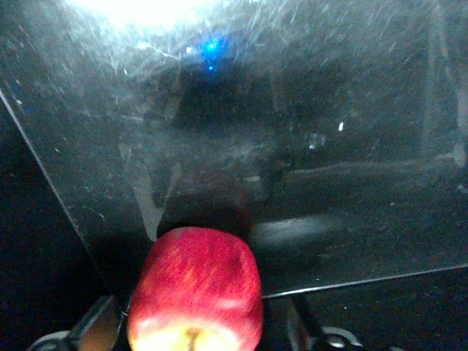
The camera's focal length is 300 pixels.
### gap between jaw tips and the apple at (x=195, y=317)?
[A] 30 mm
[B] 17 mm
A

